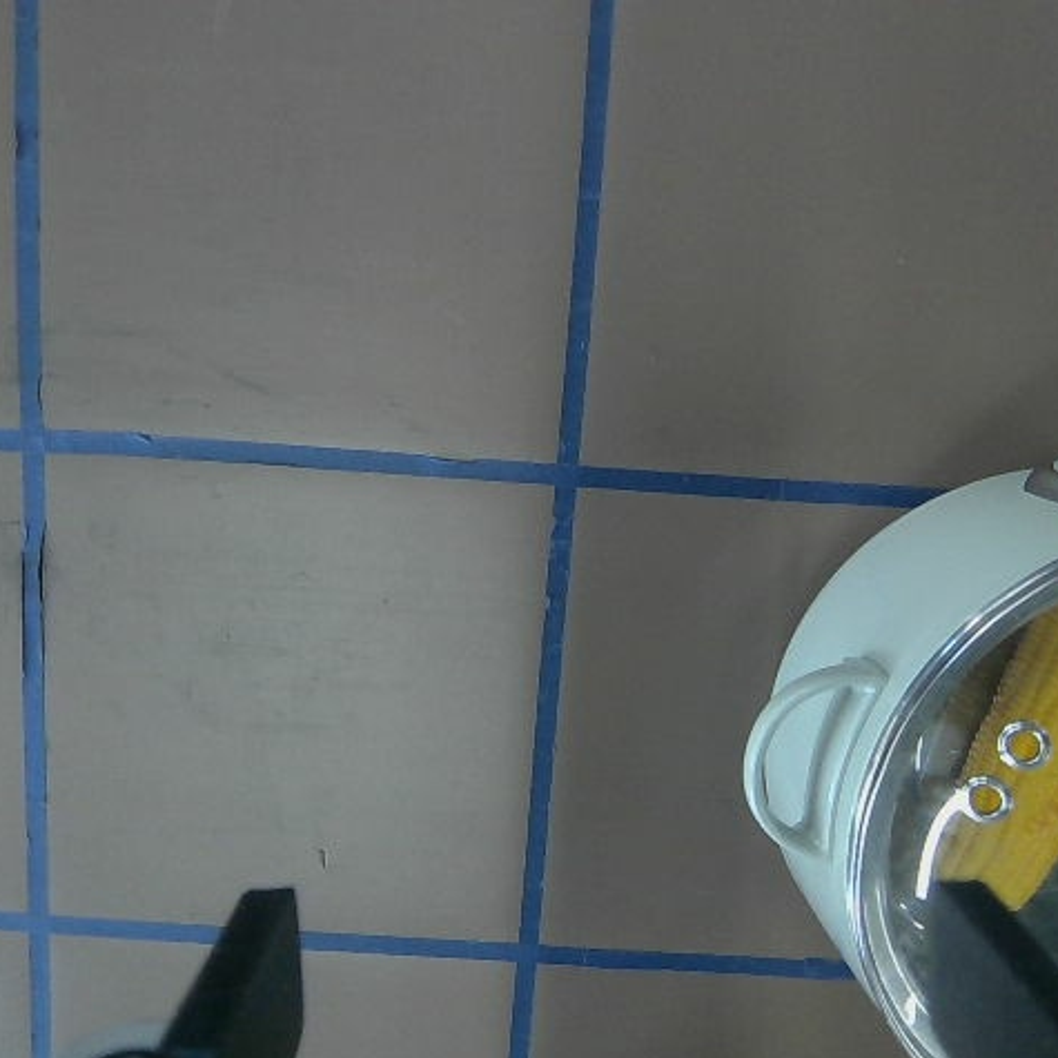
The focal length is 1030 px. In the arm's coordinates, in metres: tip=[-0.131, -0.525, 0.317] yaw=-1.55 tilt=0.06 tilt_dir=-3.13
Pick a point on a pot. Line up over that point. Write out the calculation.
Pot: pixel (863, 745)
Going straight down, the gripper lands at: (552, 547)
Gap right in the picture ≈ 0.102 m
Gap up in the picture ≈ -0.046 m
Picture right, in the arm's axes = (cos(yaw), sin(yaw)) = (cos(-1.55), sin(-1.55)) = (0.021, -1.000)
Picture up, in the arm's axes = (-sin(yaw), cos(yaw)) = (1.000, 0.021)
Move = gap right × picture right + gap up × picture up = 0.102 × (0.021, -1.000) + (-0.046) × (1.000, 0.021) = (-0.044, -0.103) m
Target = tip + move = (-0.131, -0.525) + (-0.044, -0.103) = (-0.175, -0.628) m
Distance to move = √((-0.044)² + (-0.103)²) = 0.112 m
Lined up before moving (within 0.02 m)? 0.112 ≥ 0.02, so no
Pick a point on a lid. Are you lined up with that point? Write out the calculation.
Lid: pixel (1050, 774)
Going straight down, the gripper lands at: (552, 547)
Gap right in the picture ≈ 0.190 m
Gap up in the picture ≈ -0.074 m
Picture right, in the arm's axes = (cos(yaw), sin(yaw)) = (cos(-1.55), sin(-1.55)) = (0.021, -1.000)
Picture up, in the arm's axes = (-sin(yaw), cos(yaw)) = (1.000, 0.021)
Move = gap right × picture right + gap up × picture up = 0.190 × (0.021, -1.000) + (-0.074) × (1.000, 0.021) = (-0.070, -0.192) m
Target = tip + move = (-0.131, -0.525) + (-0.070, -0.192) = (-0.201, -0.717) m
Distance to move = √((-0.070)² + (-0.192)²) = 0.204 m
Lined up (within 0.02 m)? 0.204 ≥ 0.02, so no
